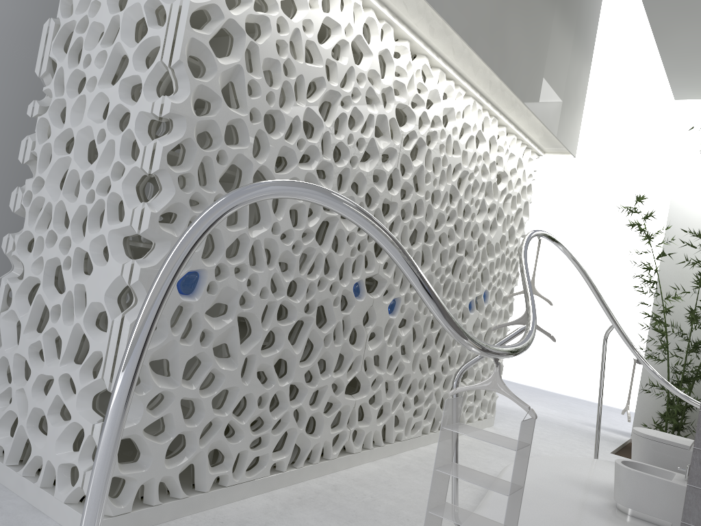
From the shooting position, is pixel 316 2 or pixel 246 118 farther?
pixel 316 2

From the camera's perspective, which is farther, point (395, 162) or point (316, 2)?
point (395, 162)

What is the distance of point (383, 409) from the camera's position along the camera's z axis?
4982 millimetres

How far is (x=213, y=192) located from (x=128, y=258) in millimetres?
518

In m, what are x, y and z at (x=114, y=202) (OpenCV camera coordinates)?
(-1.15, -0.29, 2.95)

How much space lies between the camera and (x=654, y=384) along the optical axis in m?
7.23

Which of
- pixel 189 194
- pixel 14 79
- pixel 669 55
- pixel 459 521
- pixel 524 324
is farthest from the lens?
pixel 669 55

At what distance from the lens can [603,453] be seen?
21.2 ft

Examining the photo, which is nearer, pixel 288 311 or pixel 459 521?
pixel 459 521

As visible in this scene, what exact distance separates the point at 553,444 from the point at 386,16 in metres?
4.71

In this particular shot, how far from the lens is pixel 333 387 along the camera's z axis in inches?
169

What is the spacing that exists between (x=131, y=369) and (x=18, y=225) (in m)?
3.37

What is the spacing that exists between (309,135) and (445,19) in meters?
1.19

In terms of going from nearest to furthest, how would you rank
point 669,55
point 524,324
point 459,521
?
point 459,521 → point 524,324 → point 669,55

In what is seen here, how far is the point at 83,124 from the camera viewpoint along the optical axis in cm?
312

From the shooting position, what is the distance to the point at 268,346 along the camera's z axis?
3.70 m

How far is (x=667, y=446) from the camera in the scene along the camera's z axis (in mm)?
4423

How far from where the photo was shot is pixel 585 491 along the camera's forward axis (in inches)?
173

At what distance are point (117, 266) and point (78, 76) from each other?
117cm

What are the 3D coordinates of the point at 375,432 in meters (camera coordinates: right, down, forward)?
(0.19, 1.32, 4.73)

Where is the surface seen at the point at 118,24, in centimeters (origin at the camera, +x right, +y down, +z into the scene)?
(-120, -122, 313)

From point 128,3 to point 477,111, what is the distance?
10.8ft

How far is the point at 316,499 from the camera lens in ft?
12.2
